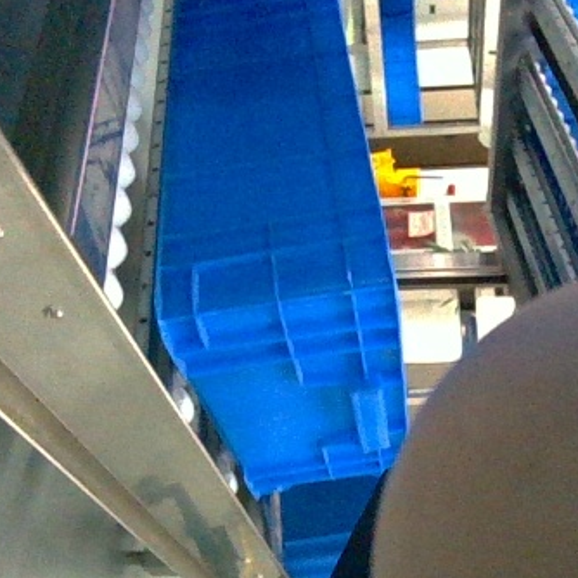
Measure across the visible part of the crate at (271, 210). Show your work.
True span ≈ 15.5 cm
Opposite edges: (159, 230), (376, 192)
Span in the image = √((376 − 159)² + (230 − 192)²) = 220 px
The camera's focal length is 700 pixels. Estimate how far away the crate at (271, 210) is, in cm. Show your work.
Distance = focal length × true span / span in the image = 700 × 15.5 / 220 = 49.3 cm
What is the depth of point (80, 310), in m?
0.331
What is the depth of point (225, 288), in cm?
45.8
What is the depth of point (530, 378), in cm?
7.4
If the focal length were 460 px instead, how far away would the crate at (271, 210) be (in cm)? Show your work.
Distance = focal length × true span / span in the image = 460 × 15.5 / 220 = 32.4 cm
